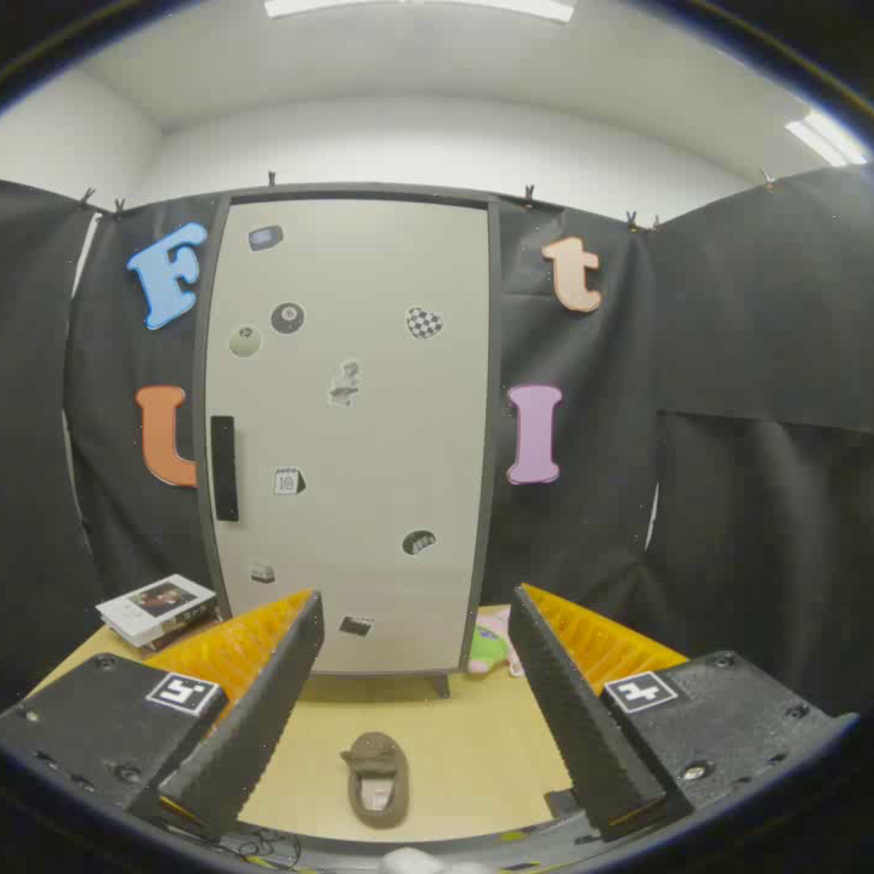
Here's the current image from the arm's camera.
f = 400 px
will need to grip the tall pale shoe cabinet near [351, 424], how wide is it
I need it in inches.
About 13.4 inches.
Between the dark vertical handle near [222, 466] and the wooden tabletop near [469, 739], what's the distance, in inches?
About 24.2 inches apart.
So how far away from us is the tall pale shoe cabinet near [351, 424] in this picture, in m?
The camera is 0.469 meters from the tall pale shoe cabinet near [351, 424].
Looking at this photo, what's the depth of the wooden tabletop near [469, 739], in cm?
It's 48.2 centimeters away.
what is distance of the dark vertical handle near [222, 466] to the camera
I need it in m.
About 0.445 meters from the camera.
